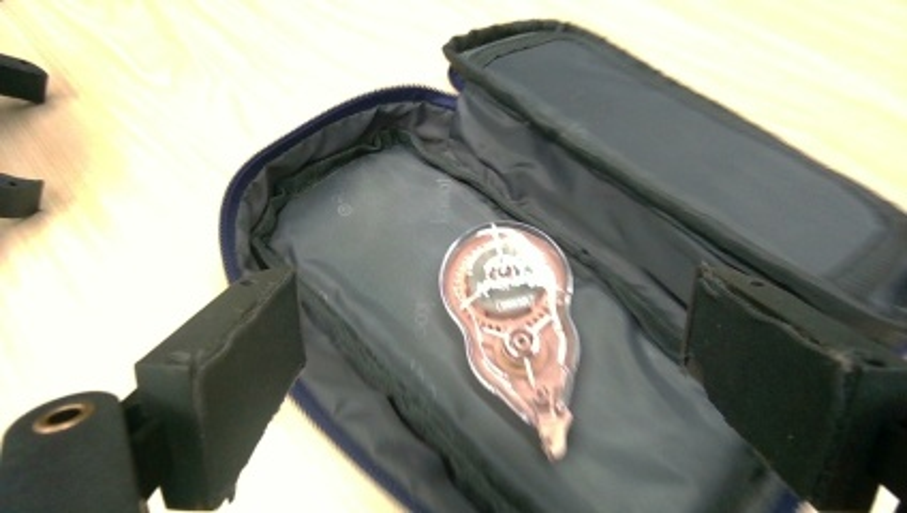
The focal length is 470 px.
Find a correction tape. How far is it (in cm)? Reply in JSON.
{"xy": [505, 281], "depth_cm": 19.8}
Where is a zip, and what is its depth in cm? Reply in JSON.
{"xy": [405, 92], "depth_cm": 22.4}
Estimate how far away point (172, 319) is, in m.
0.208
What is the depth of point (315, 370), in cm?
18.9
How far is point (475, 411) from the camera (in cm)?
17.9
